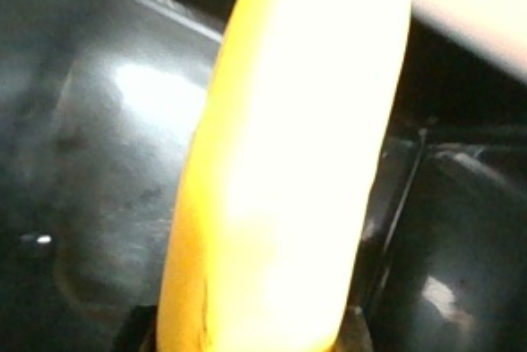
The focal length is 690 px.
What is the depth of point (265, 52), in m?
0.126
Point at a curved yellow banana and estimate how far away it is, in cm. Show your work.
Location: (276, 181)
Endpoints: (179, 196), (360, 228)
Apparent size = √((360 - 179)² + (228 - 196)²) = 184 px
Real size ≈ 3.5 cm
Depth = focal length × real size / apparent size = 690 × 3.5 / 184 = 13.1 cm
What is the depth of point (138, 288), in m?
0.280
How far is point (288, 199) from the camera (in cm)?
12.6
